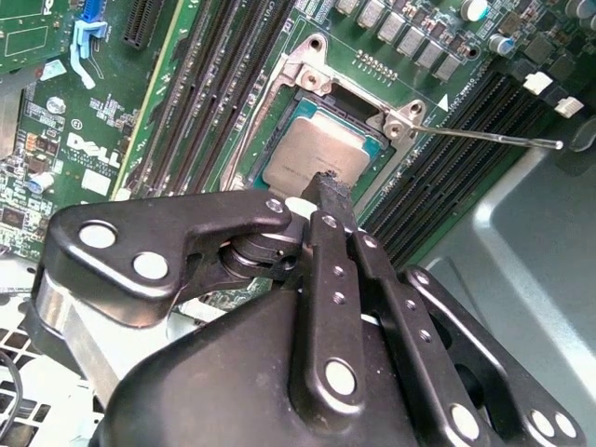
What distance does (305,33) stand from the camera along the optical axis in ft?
0.514

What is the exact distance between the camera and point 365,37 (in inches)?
6.21

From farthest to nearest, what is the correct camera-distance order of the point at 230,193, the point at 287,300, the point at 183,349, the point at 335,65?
1. the point at 335,65
2. the point at 230,193
3. the point at 287,300
4. the point at 183,349

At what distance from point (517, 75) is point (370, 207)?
9.1 cm

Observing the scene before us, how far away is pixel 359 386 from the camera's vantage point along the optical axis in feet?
0.204

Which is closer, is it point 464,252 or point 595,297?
point 595,297

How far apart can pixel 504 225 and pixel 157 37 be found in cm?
18.8

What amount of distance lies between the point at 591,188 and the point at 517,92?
0.053 meters

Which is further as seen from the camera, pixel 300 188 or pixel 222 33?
pixel 300 188

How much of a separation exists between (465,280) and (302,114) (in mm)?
119

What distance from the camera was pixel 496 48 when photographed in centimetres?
15.4

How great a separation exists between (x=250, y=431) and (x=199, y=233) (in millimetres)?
46

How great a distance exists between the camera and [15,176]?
0.631ft

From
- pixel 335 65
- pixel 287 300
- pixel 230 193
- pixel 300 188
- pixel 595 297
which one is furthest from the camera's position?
pixel 300 188

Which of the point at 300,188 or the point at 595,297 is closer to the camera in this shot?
the point at 595,297

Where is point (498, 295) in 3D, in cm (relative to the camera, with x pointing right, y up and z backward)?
(9.3, -3.4, -16.9)

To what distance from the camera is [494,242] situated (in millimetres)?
187

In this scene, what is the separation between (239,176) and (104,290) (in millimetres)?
133

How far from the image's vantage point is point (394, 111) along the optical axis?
17.3cm

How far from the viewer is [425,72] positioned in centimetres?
16.6

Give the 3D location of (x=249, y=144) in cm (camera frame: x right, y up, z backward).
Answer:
(-2.4, 3.8, -18.3)

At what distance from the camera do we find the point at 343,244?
4.28 inches

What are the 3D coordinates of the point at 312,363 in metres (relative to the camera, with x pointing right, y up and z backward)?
(0.003, -0.024, -0.062)
